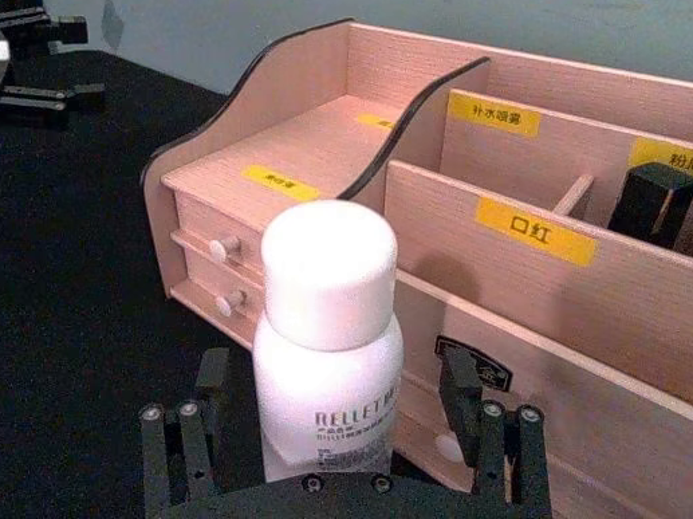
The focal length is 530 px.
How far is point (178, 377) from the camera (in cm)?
27.7
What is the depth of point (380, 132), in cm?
34.2
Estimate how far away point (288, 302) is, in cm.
12.9
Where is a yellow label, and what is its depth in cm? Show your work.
Location: (546, 236)
Edges: (477, 209), (593, 255)
Apparent size = √((593 − 477)² + (255 − 209)²) = 125 px
True size ≈ 4.9 cm
Distance from the camera = focal length × true size ÷ apparent size = 530 × 4.9 ÷ 125 = 20.8 cm
